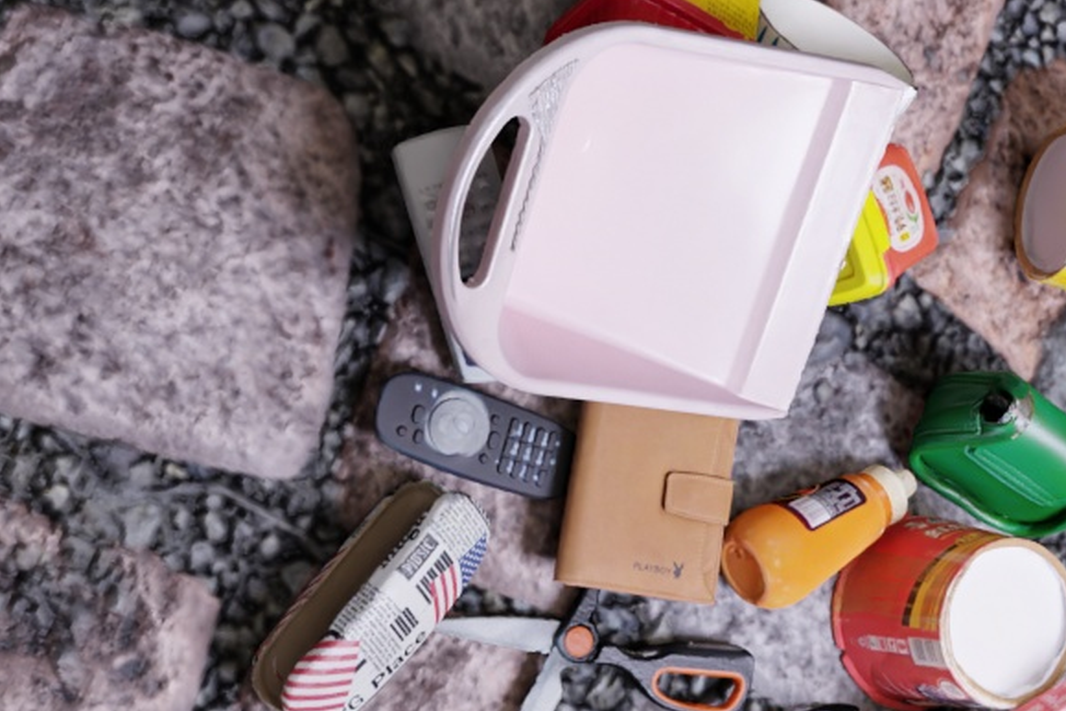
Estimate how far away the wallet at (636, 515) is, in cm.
103.1
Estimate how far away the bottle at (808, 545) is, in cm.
109.3
